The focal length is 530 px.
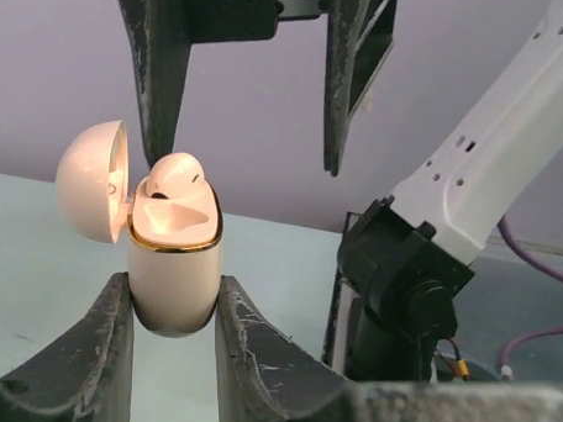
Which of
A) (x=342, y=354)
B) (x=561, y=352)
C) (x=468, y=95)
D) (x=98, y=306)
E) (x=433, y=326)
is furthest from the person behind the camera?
(x=468, y=95)

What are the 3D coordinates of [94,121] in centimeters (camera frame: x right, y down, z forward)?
(-27.6, -13.3, 75.4)

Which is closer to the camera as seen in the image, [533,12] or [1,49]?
[533,12]

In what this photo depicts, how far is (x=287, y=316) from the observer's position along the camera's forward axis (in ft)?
1.783

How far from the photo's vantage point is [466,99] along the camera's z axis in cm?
68.4

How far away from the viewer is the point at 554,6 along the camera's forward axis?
399mm

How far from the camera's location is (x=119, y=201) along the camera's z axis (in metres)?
0.119

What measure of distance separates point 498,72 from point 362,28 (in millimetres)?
545

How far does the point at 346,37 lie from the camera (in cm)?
16.8

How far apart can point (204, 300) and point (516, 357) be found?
1.598ft

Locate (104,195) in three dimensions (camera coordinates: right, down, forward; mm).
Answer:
(-38, -3, 109)

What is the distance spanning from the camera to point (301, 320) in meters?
0.542

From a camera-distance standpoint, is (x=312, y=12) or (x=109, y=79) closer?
(x=312, y=12)

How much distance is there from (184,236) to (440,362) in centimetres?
44.8

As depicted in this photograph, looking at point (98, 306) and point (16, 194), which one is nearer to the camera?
point (98, 306)

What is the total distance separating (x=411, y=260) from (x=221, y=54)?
42.1 centimetres

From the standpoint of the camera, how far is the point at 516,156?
15.21 inches

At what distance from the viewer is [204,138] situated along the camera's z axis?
745 mm

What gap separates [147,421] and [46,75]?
0.550 metres

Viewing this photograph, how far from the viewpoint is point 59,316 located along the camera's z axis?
0.492 m

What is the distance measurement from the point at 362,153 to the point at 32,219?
0.444 meters

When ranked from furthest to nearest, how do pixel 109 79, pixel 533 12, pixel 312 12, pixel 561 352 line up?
pixel 109 79, pixel 533 12, pixel 561 352, pixel 312 12

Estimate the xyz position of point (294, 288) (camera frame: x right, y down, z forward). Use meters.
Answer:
(0.012, 0.085, 0.592)
